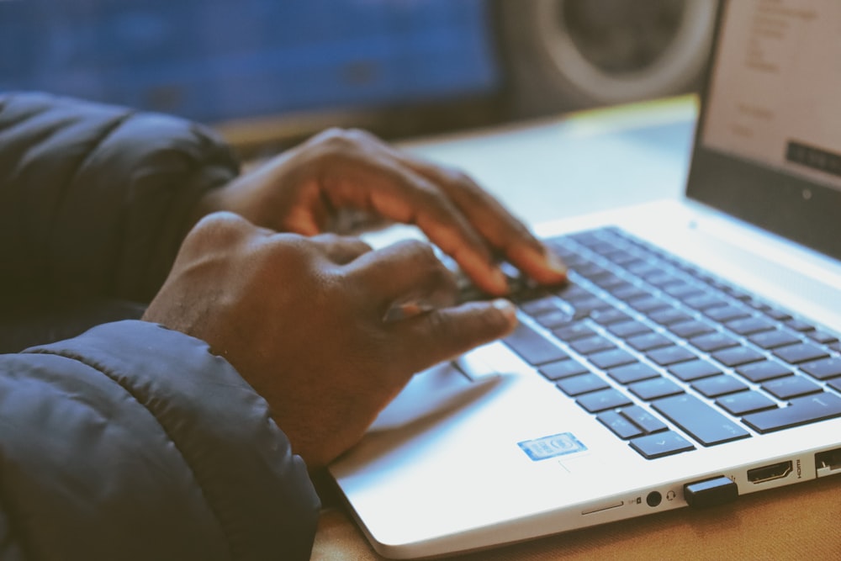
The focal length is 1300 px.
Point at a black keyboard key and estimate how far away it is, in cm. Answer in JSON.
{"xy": [700, 420], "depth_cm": 40.8}
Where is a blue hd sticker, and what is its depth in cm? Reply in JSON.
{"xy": [552, 446], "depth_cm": 40.5}
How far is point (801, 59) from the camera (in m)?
0.52
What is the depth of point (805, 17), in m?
0.52
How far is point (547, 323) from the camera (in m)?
0.50
